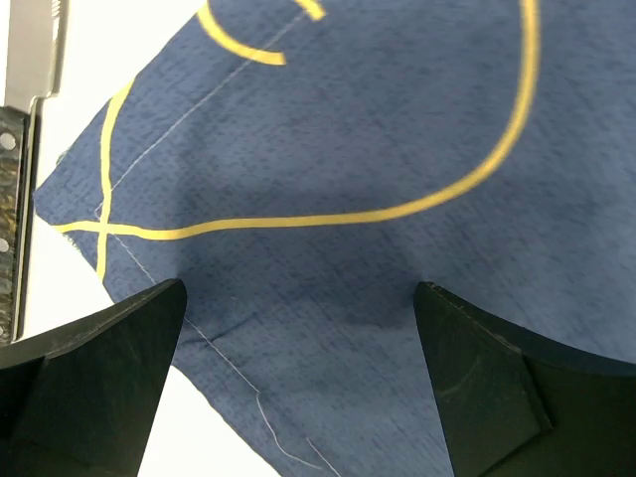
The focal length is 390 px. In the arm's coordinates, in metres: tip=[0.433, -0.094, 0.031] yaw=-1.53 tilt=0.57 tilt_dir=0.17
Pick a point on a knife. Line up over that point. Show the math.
Knife: at (15, 179)
Going straight down, the gripper lands at: (300, 285)
Offset right in the picture ≈ -0.113 m
Offset up in the picture ≈ 0.040 m
Picture right, in the arm's axes = (cos(yaw), sin(yaw)) = (cos(-1.53), sin(-1.53)) = (0.041, -0.999)
Picture up, in the arm's axes = (-sin(yaw), cos(yaw)) = (0.999, 0.041)
Move = offset right * picture right + offset up * picture up = -0.113 * (0.041, -0.999) + 0.040 * (0.999, 0.041) = (0.035, 0.115) m
Goal = tip + move = (0.433, -0.094) + (0.035, 0.115) = (0.468, 0.021) m
Length of the move = sqrt(0.035^2 + 0.115^2) = 0.120 m
Lined up already (within 0.02 m)? 0.120 >= 0.02, so no
